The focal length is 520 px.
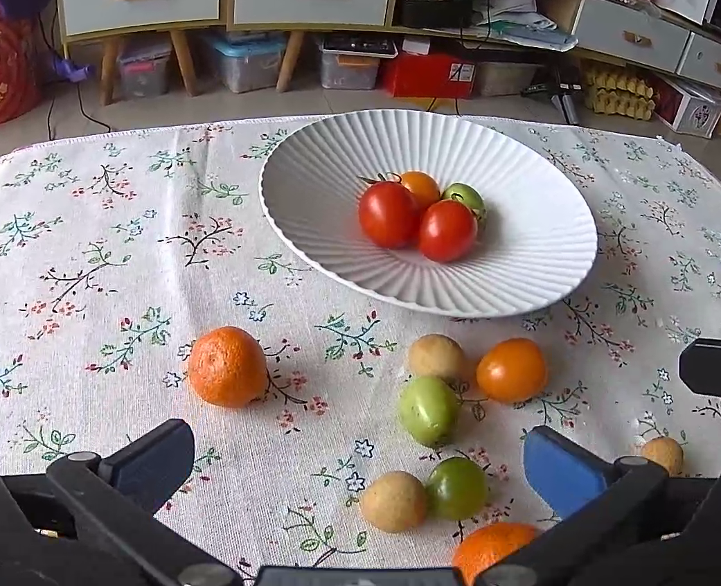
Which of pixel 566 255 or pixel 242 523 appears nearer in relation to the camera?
pixel 242 523

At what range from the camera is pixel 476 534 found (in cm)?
17.6

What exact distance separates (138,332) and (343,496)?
0.138 m

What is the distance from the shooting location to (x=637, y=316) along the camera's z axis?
1.036 ft

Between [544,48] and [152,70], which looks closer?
[152,70]

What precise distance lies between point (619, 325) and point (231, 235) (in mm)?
257

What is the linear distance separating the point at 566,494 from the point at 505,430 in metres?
0.137

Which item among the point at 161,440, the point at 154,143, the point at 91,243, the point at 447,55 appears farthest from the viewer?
the point at 447,55

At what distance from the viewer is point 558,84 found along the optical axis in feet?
4.263

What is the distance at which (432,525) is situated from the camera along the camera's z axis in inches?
8.06

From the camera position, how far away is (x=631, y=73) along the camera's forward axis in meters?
1.394

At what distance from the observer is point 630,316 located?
31.5 centimetres

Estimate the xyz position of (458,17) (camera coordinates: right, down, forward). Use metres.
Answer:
(0.239, -0.678, 1.126)

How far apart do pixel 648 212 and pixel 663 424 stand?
0.241 metres

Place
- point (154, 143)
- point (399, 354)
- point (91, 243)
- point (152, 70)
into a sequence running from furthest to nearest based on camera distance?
1. point (152, 70)
2. point (154, 143)
3. point (91, 243)
4. point (399, 354)

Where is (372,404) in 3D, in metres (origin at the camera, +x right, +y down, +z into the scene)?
(0.006, 0.054, 0.244)

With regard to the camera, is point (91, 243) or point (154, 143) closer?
point (91, 243)

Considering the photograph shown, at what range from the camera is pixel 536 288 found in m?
0.264

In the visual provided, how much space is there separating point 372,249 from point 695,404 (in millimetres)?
225

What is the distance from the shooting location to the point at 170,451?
0.124 m

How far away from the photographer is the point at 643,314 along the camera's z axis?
12.50 inches

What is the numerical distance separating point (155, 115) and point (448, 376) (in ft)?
3.534

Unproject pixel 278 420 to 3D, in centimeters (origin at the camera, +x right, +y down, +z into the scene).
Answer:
(-3.8, 5.9, 23.2)
